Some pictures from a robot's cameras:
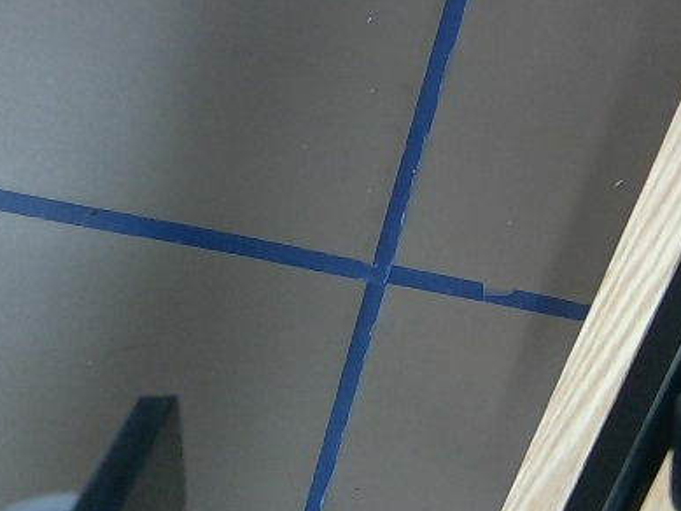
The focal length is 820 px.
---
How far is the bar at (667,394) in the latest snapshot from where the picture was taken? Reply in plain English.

In camera coordinates, the bar at (667,394) in the latest snapshot has a depth of 5.3 in.

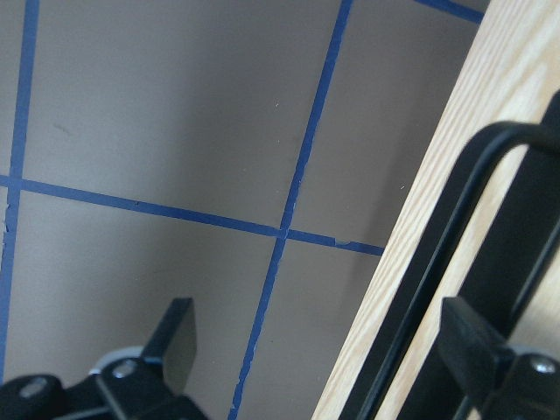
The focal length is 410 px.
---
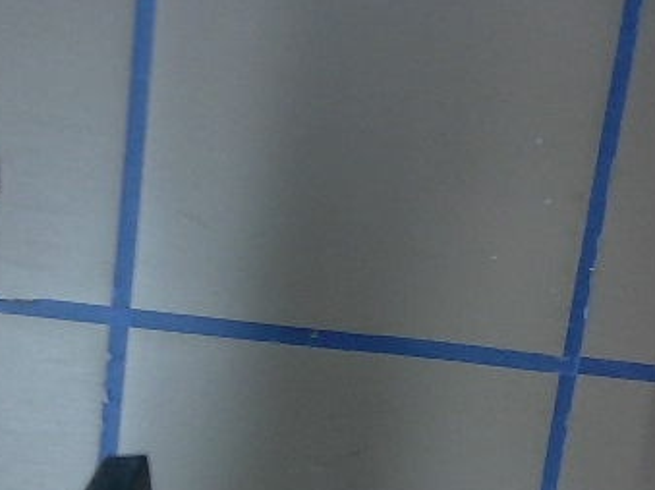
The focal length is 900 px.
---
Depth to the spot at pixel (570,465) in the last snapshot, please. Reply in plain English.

The photo places the spot at pixel (570,465) in the last snapshot at a depth of 19.4 in.

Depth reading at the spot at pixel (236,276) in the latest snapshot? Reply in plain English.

The distance between the lens and the spot at pixel (236,276) in the latest snapshot is 18.4 in.

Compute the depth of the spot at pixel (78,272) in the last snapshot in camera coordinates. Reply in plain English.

The estimated depth of the spot at pixel (78,272) in the last snapshot from the camera is 18.2 in.

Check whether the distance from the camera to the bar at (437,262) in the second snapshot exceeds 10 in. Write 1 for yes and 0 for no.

0

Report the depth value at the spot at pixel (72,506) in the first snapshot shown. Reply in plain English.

The z-distance from the camera to the spot at pixel (72,506) in the first snapshot shown is 4.5 in.

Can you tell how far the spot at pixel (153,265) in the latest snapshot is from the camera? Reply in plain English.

The distance from the camera to the spot at pixel (153,265) in the latest snapshot is 18.3 in.

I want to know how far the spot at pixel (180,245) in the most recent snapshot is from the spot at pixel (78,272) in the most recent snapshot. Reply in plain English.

The distance from the spot at pixel (180,245) in the most recent snapshot to the spot at pixel (78,272) in the most recent snapshot is 2.1 in.

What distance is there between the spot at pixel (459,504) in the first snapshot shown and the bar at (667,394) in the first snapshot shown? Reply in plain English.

The 3D distance between the spot at pixel (459,504) in the first snapshot shown and the bar at (667,394) in the first snapshot shown comes to 13.2 in.

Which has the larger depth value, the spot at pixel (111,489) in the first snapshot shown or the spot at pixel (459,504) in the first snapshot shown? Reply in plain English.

Depth comparison of the spot at pixel (111,489) in the first snapshot shown and the spot at pixel (459,504) in the first snapshot shown: the farther is the spot at pixel (459,504) in the first snapshot shown.

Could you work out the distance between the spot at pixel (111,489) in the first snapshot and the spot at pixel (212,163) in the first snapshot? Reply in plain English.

The spot at pixel (111,489) in the first snapshot and the spot at pixel (212,163) in the first snapshot are 10.8 in apart.

